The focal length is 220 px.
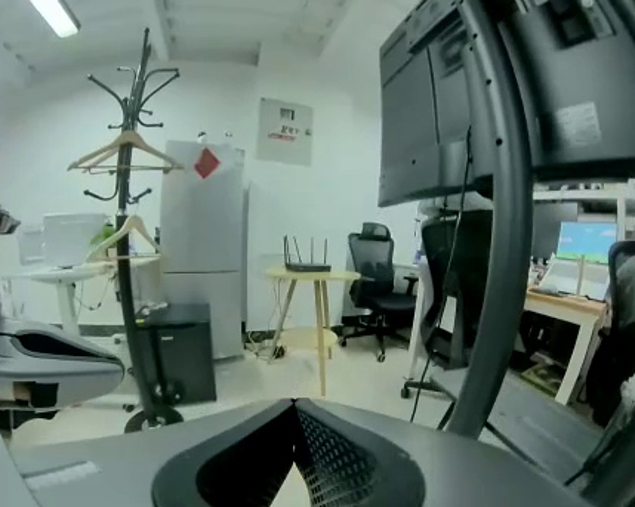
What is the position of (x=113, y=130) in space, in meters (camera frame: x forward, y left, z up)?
(1.445, 1.748, 1.191)

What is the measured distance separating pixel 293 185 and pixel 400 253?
1.293 metres

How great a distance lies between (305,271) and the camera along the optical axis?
4.198ft

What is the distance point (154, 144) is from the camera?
1.585 metres

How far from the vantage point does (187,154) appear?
120.5 centimetres

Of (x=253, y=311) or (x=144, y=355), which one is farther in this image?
(x=253, y=311)

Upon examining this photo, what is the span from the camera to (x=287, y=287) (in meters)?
1.855

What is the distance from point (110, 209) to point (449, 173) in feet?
7.472

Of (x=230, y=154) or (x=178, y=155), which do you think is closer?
(x=178, y=155)

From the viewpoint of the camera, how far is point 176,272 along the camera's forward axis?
1197 millimetres

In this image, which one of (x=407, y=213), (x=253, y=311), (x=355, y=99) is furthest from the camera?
(x=407, y=213)

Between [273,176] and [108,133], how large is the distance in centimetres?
157.6

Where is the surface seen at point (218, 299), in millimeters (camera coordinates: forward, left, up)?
(1337, 645, -287)

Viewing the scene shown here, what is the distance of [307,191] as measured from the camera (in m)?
1.886

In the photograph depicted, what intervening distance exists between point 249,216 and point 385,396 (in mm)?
1599

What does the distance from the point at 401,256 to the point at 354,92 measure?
172.2cm

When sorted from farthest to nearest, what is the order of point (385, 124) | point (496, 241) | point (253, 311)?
point (253, 311) → point (385, 124) → point (496, 241)

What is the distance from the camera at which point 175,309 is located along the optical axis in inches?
42.12

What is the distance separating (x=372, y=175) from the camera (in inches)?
84.16

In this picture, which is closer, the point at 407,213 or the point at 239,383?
the point at 239,383

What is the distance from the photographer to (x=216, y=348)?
1.334 m

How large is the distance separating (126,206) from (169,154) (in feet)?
2.285

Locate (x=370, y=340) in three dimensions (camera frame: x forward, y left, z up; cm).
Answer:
(199.7, -52.2, -81.6)
